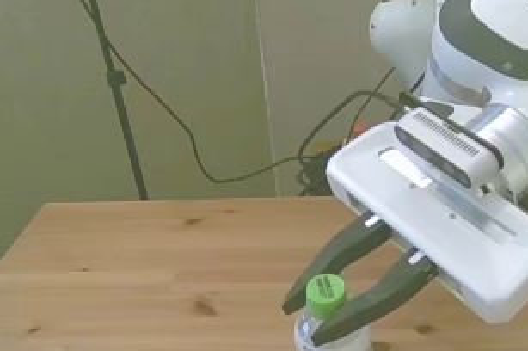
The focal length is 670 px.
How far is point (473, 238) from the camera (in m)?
0.481
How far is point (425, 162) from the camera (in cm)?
53.3
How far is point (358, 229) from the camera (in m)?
0.519
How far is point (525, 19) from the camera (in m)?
0.522
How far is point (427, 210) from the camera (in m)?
0.505
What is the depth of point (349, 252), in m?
0.508
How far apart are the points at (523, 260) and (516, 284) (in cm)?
2.0
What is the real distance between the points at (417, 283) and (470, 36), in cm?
19.9
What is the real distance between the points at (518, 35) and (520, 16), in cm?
1.8
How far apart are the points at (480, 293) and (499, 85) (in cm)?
17.7
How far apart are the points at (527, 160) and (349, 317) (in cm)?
17.5
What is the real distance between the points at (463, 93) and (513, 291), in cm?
19.8
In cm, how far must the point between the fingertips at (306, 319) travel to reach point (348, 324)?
3.2
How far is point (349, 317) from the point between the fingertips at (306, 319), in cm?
3.5
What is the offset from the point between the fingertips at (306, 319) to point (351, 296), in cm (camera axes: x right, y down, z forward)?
3.3, -1.7, -1.1
